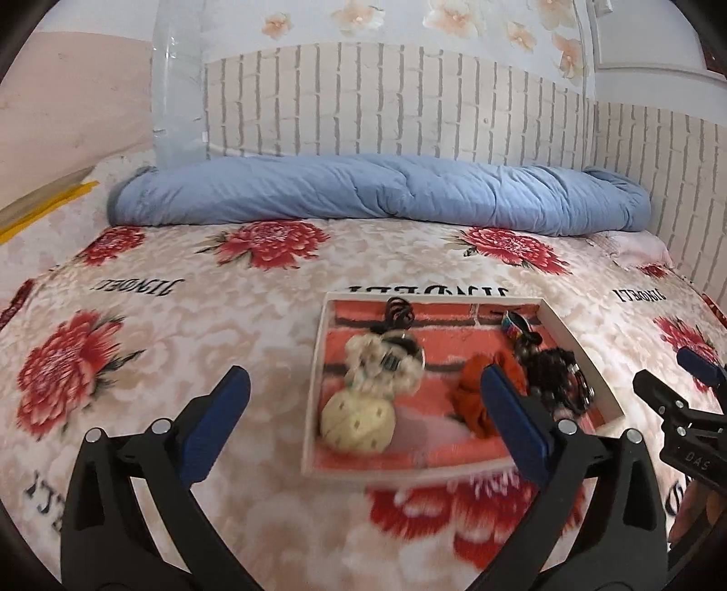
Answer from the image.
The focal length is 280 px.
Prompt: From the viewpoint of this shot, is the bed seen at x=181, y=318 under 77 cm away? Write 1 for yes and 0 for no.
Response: 1

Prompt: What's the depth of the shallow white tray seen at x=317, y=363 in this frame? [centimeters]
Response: 26.5 cm

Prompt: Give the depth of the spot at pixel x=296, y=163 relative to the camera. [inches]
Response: 29.6 in

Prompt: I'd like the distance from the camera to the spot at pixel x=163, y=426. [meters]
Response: 0.061 m

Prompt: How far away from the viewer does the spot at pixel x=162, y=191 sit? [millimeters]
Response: 659 mm

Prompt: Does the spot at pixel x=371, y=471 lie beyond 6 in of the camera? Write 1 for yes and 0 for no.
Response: 1

